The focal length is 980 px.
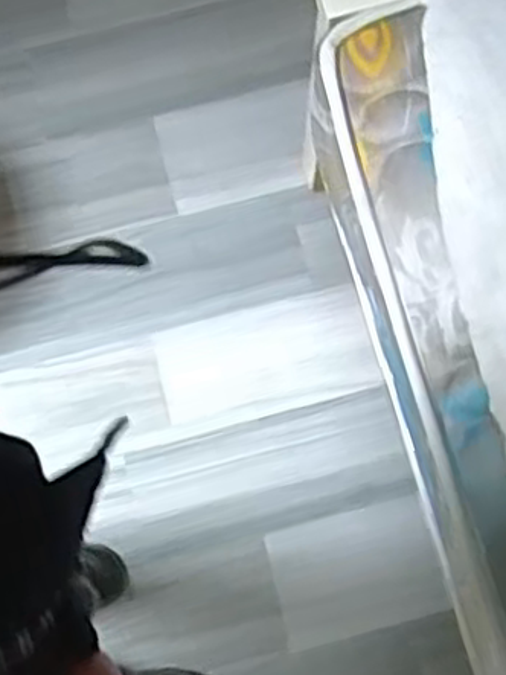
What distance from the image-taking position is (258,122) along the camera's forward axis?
4.376 feet

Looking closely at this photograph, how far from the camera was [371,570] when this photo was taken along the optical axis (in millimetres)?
1217

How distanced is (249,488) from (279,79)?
0.554 meters

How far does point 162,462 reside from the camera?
1241 millimetres

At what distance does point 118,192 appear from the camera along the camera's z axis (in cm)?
131.0

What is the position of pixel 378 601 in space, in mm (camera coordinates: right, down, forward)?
(157, 329, 1208)

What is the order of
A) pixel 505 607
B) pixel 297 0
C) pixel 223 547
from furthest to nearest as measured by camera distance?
pixel 297 0, pixel 223 547, pixel 505 607

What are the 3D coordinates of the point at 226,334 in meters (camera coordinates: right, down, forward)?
(-0.035, -0.003, 1.285)

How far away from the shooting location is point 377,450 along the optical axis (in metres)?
1.230

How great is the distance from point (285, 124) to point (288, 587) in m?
0.614

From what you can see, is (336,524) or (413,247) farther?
(336,524)

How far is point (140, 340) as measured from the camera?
1279 millimetres

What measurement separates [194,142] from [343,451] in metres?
0.461

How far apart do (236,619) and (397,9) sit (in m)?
0.729

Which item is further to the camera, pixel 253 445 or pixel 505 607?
pixel 253 445

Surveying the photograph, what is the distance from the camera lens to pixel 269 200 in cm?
131.8

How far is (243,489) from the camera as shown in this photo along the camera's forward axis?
1230mm

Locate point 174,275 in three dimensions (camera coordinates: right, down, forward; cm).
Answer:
(-10.4, -8.2, 129.7)

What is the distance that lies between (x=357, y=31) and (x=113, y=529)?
0.673 metres

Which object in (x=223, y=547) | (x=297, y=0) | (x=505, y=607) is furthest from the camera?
(x=297, y=0)

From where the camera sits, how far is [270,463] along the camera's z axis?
4.057ft

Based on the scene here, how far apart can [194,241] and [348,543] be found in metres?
0.444
